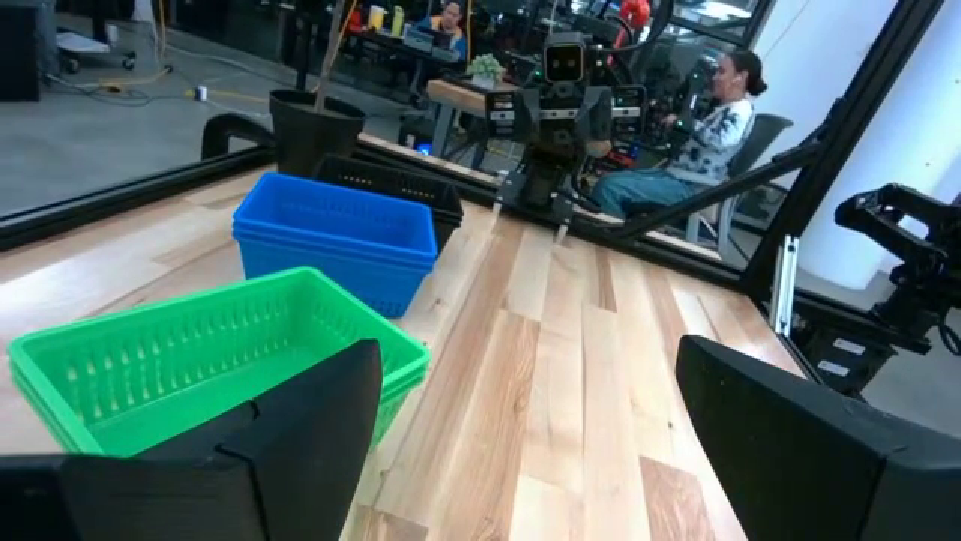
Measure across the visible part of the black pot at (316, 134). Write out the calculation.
Actual size ≈ 10.2 cm
Edges: (275, 133), (359, 133)
Size in the image = 359 − 275 = 84 px
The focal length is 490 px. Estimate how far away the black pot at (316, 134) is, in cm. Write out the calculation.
Depth = focal length × actual size / size in the image = 490 × 10.2 / 84 = 59.5 cm
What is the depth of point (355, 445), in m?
0.09
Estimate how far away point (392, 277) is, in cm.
40.4
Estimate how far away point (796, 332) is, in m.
0.79
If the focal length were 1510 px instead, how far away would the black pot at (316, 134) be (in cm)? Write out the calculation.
Depth = focal length × actual size / size in the image = 1510 × 10.2 / 84 = 183.4 cm
